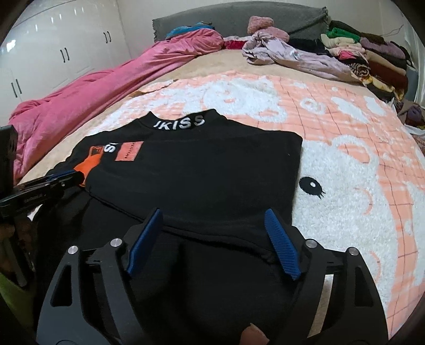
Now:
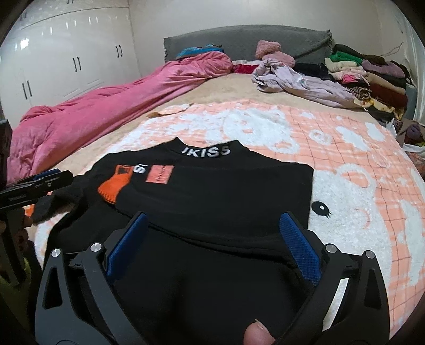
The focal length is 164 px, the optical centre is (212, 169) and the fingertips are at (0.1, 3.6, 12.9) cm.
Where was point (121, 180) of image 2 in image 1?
[92, 161]
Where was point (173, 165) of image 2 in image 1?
[143, 141]
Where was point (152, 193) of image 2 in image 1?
[119, 172]
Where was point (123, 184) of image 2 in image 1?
[93, 165]
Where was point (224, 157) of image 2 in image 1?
[197, 127]
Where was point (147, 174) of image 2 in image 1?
[116, 153]
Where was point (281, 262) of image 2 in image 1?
[254, 255]
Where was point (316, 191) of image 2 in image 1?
[306, 165]
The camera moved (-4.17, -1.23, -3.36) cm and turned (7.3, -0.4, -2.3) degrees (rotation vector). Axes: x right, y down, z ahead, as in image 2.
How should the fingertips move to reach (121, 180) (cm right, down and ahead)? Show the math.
Match in image 1: (92, 161)
Lens distortion: too large to triangulate
Depth ≈ 27.0 cm
Right of the camera ≈ -16.8 cm
Down from the camera ≈ 2.0 cm
From the fingertips = (right, down, depth) - fingertips = (-16.8, 2.0, 27.0) - (0.1, 3.6, 12.9) = (-16.9, -1.6, 14.1) cm
Would closing now pinch that exact spot? no
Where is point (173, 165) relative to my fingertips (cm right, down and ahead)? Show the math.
Match in image 1: (143, 141)
Lens distortion: too large to triangulate
Depth ≈ 29.6 cm
Right of the camera = (x - centre x) · depth / focal length = (173 - 212) · 29.6 / 164 = -7.0 cm
Down from the camera = (y - centre y) · depth / focal length = (165 - 169) · 29.6 / 164 = -0.7 cm
From the fingertips = (right, down, depth) - fingertips = (-7.0, -0.7, 29.6) - (0.1, 3.6, 12.9) = (-7.1, -4.3, 16.7) cm
Would closing now pinch that exact spot? no
